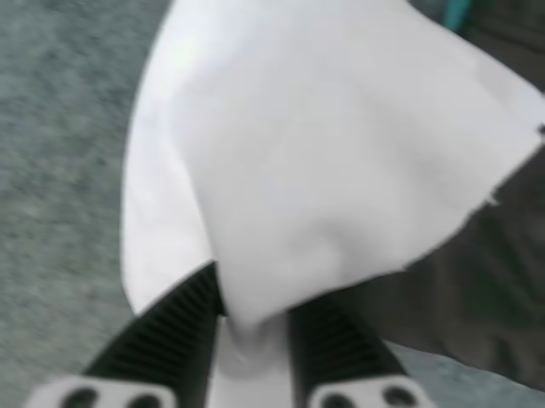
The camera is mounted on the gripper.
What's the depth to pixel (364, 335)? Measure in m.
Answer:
~0.093 m
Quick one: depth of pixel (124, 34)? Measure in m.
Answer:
~0.202 m
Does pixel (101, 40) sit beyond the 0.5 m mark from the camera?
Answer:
no
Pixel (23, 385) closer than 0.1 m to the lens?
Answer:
no
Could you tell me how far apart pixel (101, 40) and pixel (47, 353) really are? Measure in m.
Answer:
~0.184 m
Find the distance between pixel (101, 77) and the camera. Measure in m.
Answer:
~0.205 m
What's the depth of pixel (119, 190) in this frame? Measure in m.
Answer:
~0.215 m
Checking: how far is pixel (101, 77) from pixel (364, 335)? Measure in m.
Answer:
~0.189 m
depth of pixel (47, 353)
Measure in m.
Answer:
~0.230 m
